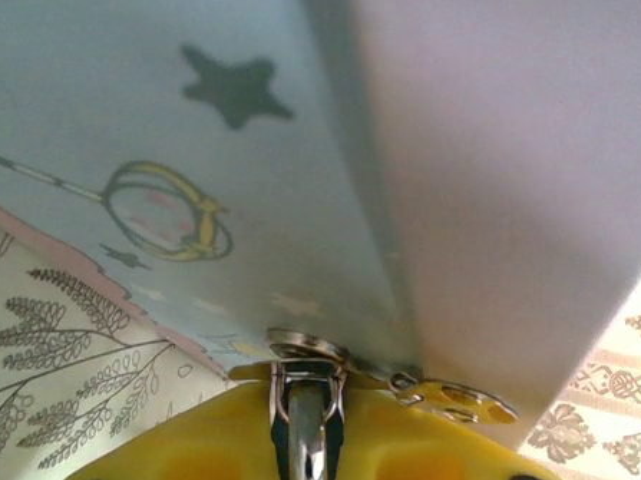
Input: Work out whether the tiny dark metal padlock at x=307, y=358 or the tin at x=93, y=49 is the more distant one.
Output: the tiny dark metal padlock
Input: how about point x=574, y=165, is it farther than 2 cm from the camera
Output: yes
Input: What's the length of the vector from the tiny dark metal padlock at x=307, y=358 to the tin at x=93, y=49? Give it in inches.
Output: about 2.2 in
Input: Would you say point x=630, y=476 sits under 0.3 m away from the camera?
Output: no
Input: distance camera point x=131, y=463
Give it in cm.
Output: about 6.8 cm
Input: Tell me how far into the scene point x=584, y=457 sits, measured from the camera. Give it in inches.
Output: about 25.3 in
